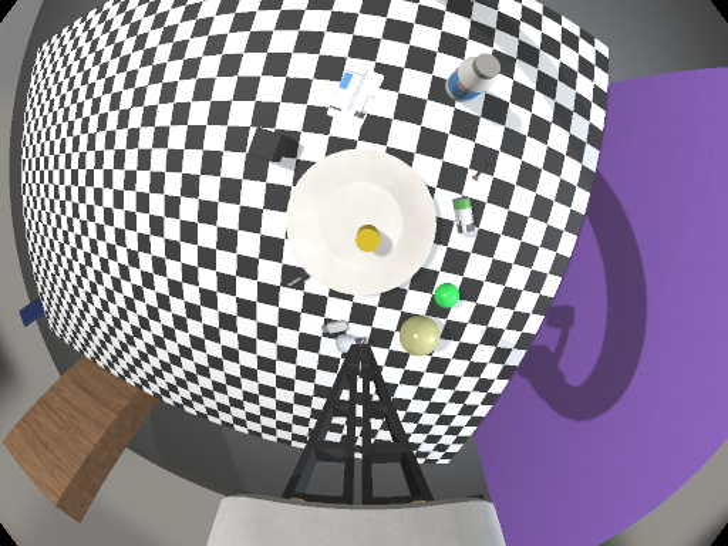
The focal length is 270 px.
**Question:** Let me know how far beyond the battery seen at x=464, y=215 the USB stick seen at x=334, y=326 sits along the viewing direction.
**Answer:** 0.095 metres

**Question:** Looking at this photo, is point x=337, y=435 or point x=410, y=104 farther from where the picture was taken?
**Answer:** point x=337, y=435

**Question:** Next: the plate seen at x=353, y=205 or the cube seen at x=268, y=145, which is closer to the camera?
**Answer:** the cube

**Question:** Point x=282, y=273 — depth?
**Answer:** 0.437 metres

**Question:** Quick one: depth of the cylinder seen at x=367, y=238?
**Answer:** 0.375 metres

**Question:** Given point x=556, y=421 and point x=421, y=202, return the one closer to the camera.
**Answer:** point x=421, y=202

